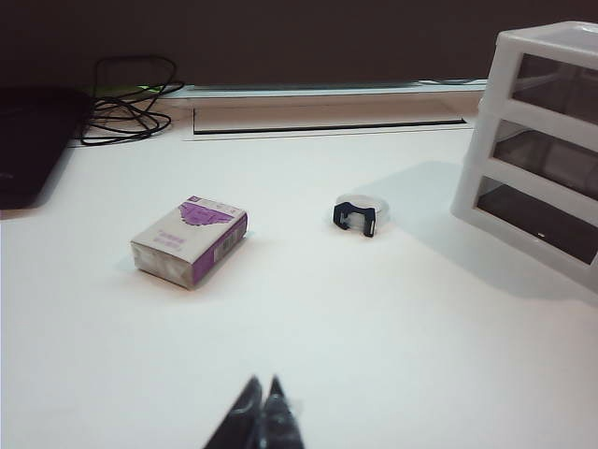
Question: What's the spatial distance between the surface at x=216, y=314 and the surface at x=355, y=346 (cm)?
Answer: 9.6

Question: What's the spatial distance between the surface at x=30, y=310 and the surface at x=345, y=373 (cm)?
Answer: 21.4

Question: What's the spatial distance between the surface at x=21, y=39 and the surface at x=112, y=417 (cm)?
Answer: 54.2

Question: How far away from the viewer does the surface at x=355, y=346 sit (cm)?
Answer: 27.2

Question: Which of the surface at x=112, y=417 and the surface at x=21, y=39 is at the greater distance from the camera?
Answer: surface at x=21, y=39

